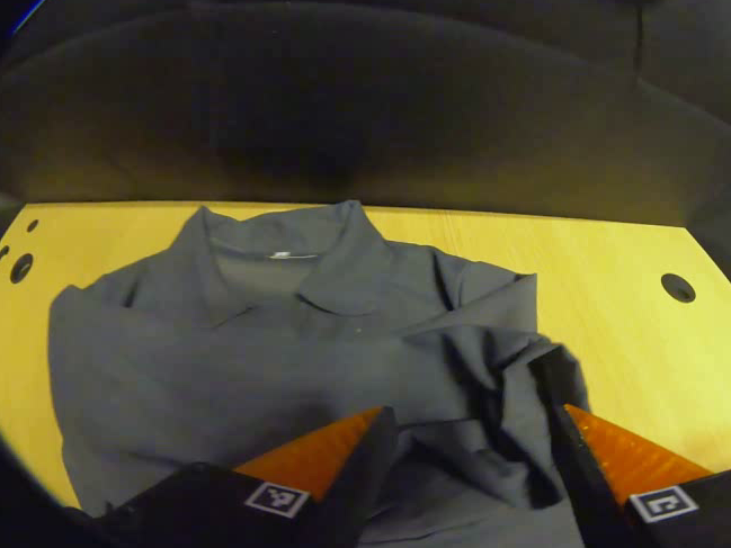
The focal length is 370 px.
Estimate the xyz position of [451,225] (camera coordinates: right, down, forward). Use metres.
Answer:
(0.089, -0.058, 0.368)

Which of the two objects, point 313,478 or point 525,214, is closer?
point 313,478

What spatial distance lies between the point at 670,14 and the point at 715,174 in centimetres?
26.6

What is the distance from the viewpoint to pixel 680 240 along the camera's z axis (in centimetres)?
36.0

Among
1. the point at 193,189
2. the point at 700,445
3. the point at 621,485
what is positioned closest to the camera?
the point at 621,485

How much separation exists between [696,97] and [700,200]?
0.217 meters

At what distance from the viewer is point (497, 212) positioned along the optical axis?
375mm

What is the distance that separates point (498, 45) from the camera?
18.5 cm

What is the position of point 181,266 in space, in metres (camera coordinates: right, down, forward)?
(-0.185, -0.006, 0.326)

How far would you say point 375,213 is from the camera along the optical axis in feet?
1.230

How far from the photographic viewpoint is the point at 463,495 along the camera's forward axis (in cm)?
18.1

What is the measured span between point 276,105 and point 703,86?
361mm

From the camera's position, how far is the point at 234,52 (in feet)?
0.654

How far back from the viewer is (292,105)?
248 millimetres

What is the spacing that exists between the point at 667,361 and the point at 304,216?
38.7 cm

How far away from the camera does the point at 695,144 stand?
227 millimetres

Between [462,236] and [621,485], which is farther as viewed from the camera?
[462,236]

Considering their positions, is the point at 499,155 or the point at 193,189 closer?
the point at 499,155

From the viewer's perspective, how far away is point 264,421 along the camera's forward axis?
9.11 inches

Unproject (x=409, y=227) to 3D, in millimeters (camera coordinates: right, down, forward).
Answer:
(44, -54, 365)

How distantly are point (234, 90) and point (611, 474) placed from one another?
0.323m

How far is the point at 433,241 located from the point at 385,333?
12.6 cm

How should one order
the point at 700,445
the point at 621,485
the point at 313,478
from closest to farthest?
the point at 621,485
the point at 313,478
the point at 700,445
